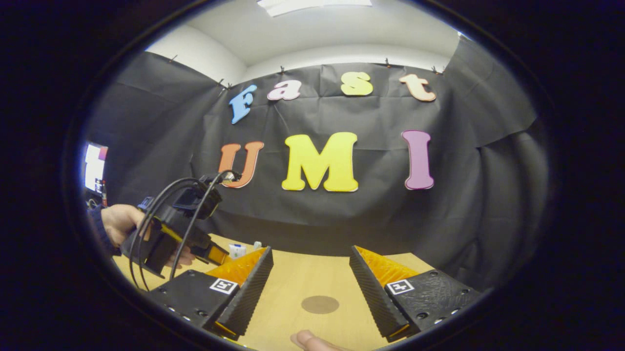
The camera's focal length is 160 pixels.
the point at x=391, y=198 depth value	65 cm.
the point at x=391, y=198 to the point at x=267, y=235 straight line	64 cm.
camera-to-point at x=364, y=168 distance	70 cm.
depth to the point at x=267, y=235	75 cm.
point-to-point distance the point at x=364, y=168–the point at x=221, y=81	156 cm.
